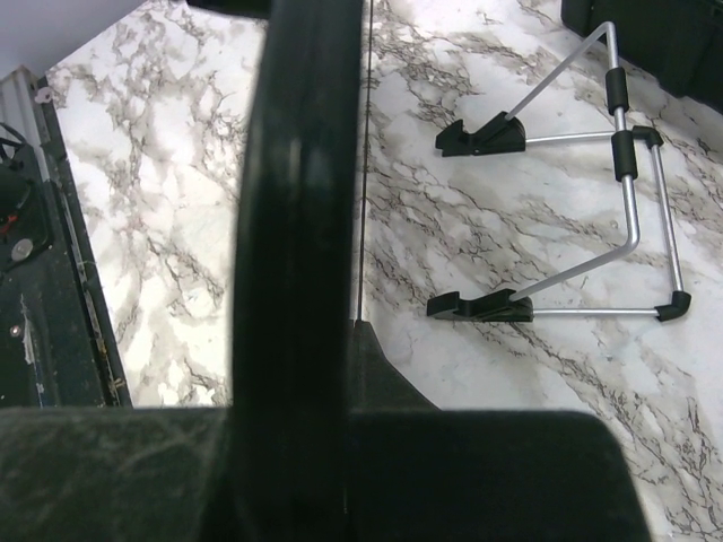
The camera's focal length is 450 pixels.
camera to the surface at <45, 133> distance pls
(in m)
0.606 metres
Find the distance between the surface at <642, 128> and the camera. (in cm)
34.4 centimetres
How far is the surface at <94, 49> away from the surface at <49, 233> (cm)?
32.5 centimetres
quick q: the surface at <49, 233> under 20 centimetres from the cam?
no
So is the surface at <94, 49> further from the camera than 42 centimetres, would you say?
yes
